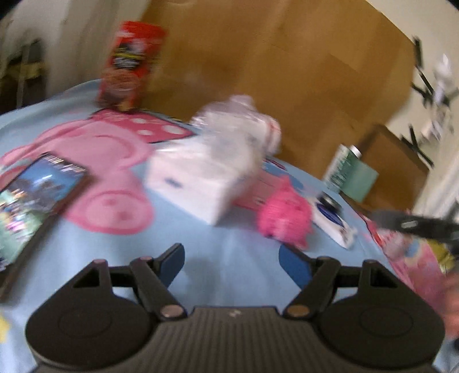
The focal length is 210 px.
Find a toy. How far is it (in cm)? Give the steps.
Pixel: (286, 217)
Edge pixels: (265, 202), (311, 218)
Span in pixels = sqrt((311 - 265)**2 + (218 - 202)**2) = 49 px
True span ~ 5.1 cm
Distance from the camera = focal length * true span / span in pixels = 210 * 5.1 / 49 = 21.9 cm
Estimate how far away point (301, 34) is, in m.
0.379
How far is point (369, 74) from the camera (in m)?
0.396
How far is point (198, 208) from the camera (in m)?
0.199
